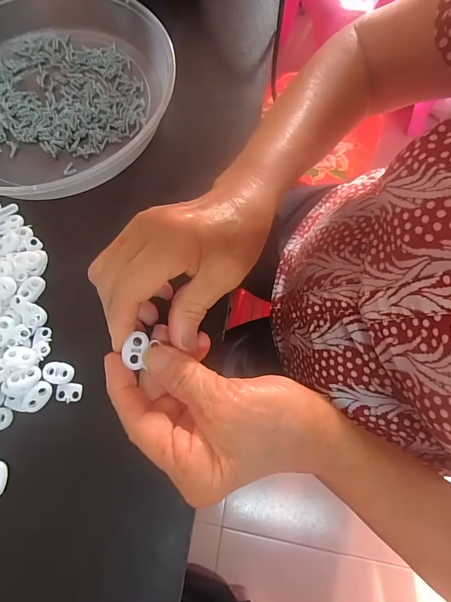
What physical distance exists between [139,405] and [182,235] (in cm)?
9.4

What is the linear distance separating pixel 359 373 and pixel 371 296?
2.83 inches

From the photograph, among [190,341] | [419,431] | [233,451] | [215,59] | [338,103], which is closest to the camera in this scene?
[233,451]

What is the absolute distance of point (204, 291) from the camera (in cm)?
20.2

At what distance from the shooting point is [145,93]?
317mm

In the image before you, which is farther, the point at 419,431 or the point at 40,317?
the point at 419,431

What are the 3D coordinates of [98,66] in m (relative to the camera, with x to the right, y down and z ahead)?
(-0.128, -0.237, 0.323)

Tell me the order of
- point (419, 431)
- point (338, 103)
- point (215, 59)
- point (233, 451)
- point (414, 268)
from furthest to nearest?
point (215, 59) > point (419, 431) > point (338, 103) > point (414, 268) > point (233, 451)

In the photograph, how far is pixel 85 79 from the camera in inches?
12.54

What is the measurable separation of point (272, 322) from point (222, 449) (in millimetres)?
276

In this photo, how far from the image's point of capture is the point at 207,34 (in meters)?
0.348

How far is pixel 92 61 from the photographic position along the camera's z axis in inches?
12.71

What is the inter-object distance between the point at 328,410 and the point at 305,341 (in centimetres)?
16.0

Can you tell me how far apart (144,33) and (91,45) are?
0.065 metres

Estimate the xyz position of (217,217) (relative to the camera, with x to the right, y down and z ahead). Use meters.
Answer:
(-0.005, -0.048, 0.191)

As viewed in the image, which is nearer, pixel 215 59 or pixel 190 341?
pixel 190 341

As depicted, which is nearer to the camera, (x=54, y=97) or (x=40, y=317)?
(x=40, y=317)

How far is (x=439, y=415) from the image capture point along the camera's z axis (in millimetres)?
233

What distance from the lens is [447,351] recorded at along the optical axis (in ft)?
0.721

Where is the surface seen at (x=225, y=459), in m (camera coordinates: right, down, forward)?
(-0.001, 0.075, 0.171)

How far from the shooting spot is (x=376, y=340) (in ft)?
0.916

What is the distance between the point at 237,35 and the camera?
347mm
